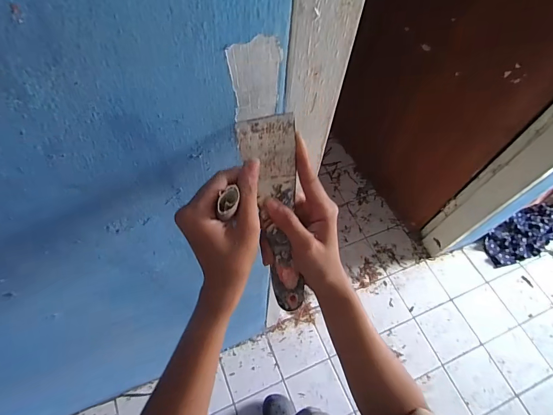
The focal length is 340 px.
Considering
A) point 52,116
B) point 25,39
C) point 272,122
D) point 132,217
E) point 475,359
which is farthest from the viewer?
point 475,359

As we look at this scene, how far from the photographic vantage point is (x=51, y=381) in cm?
115.3

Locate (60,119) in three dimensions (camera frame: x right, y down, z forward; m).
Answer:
(-0.132, -0.054, 0.207)

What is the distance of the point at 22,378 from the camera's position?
3.557 ft

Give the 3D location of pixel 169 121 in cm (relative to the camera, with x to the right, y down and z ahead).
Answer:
(-7.7, -6.2, 24.2)

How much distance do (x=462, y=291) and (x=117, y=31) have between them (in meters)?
1.685

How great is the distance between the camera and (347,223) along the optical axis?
1622 millimetres

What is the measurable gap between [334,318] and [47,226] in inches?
11.50

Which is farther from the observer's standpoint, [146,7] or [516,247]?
[516,247]

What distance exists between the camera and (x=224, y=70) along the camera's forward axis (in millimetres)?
223

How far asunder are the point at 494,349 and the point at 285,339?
86.4 cm

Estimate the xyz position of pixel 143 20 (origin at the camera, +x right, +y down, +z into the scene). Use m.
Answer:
(-0.070, -0.098, 0.178)

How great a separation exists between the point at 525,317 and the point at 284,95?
5.619 ft

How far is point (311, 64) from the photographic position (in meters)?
0.256

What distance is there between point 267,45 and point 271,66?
17 mm

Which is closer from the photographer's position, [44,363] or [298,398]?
[44,363]

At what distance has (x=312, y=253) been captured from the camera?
304 millimetres

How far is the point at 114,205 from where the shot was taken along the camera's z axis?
30.2 centimetres

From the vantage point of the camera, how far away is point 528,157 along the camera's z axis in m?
1.020

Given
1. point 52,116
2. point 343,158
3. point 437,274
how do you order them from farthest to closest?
point 343,158, point 437,274, point 52,116

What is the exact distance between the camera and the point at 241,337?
1384 millimetres

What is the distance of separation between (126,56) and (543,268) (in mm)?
1944

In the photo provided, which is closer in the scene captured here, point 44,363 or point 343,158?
point 44,363
